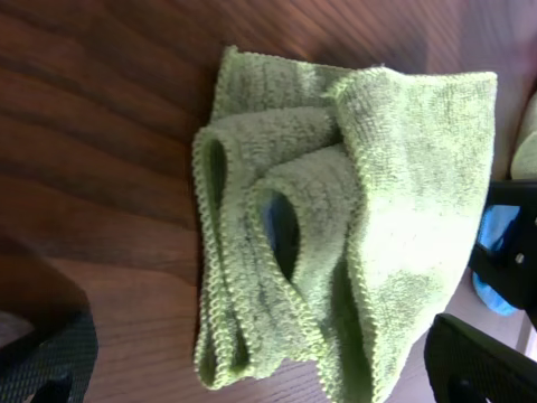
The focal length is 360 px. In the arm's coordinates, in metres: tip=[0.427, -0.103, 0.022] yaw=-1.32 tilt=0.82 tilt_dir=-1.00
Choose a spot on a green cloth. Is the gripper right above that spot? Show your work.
Green cloth: at (345, 152)
Spot straight below the gripper: (177, 287)
Error right in the picture ≈ 0.045 m
Error up in the picture ≈ 0.043 m
Picture right, in the arm's axes = (cos(yaw), sin(yaw)) = (cos(-1.32), sin(-1.32)) = (0.248, -0.969)
Picture up, in the arm's axes = (-sin(yaw), cos(yaw)) = (0.969, 0.248)
Move = error right * picture right + error up * picture up = 0.045 * (0.248, -0.969) + 0.043 * (0.969, 0.248) = (0.053, -0.033) m
Target = tip + move = (0.427, -0.103) + (0.053, -0.033) = (0.480, -0.136) m
Length of the move = sqrt(0.053^2 + (-0.033)^2) = 0.062 m
Lined up (within 0.02 m)? 0.062 >= 0.02, so no
